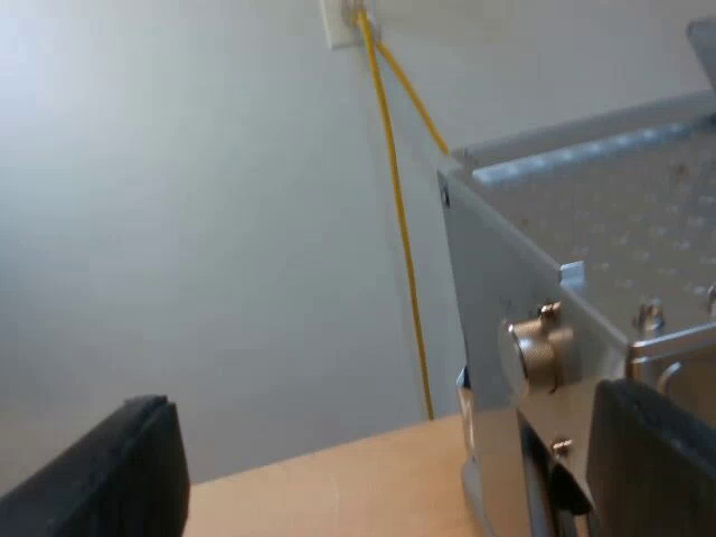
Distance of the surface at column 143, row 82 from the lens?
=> 95.2 centimeters.
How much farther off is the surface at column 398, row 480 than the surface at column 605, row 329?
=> 41.5 centimeters.
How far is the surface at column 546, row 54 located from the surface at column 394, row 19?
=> 25.4 centimeters.
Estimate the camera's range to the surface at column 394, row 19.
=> 99.3 centimeters.
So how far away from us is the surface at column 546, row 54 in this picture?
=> 106.9 centimeters.
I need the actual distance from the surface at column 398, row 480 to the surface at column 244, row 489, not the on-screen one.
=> 15.8 centimeters.
